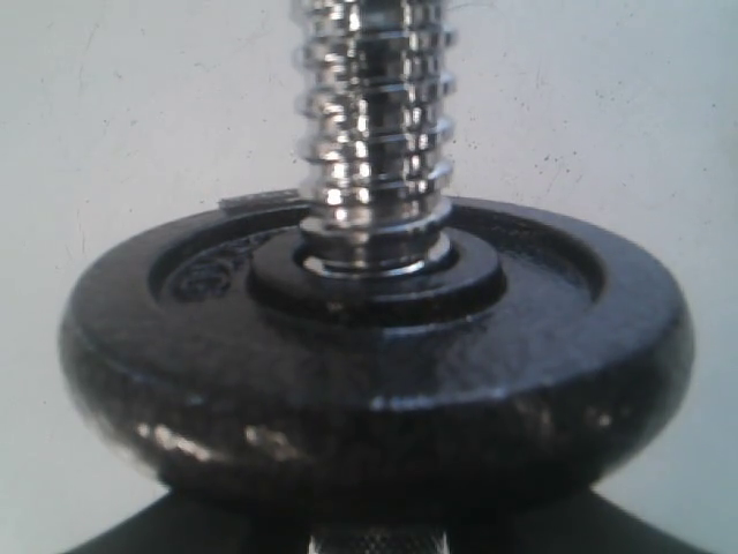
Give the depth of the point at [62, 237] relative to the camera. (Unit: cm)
~22.8 cm

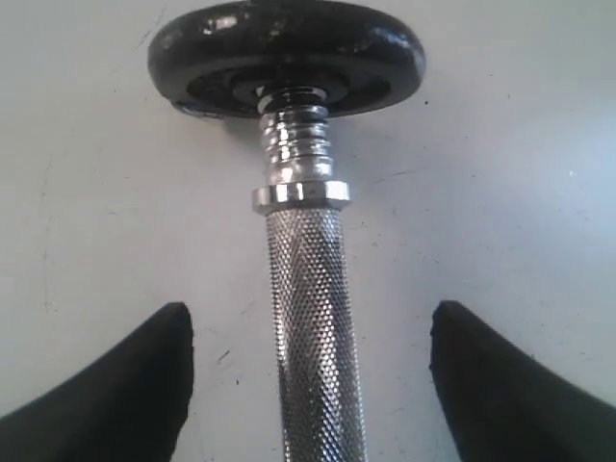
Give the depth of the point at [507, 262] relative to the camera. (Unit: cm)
~24.0 cm

